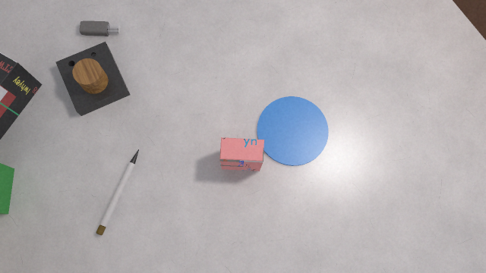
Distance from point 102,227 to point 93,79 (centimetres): 18.1
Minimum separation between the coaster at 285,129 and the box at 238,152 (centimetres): 0.5
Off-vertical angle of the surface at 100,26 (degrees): 89
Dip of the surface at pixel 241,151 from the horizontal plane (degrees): 0
